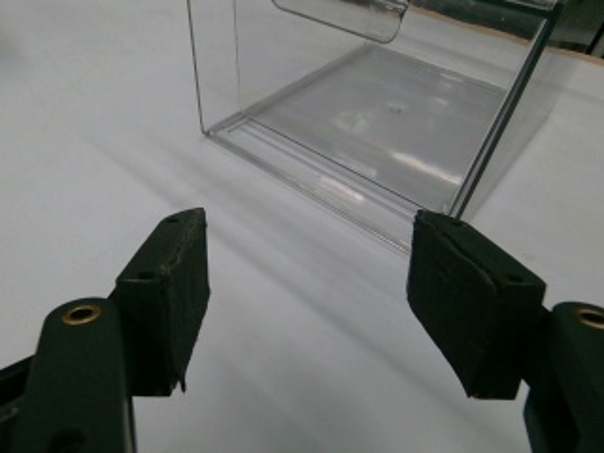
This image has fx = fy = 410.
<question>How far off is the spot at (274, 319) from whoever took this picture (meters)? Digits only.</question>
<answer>0.170</answer>
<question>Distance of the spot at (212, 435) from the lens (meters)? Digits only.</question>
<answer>0.138</answer>
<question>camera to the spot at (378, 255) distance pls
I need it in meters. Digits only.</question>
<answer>0.199</answer>
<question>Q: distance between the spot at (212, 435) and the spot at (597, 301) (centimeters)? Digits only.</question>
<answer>17.6</answer>
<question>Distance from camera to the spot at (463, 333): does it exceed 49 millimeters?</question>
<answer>yes</answer>
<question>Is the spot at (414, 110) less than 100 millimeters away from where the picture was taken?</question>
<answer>no</answer>
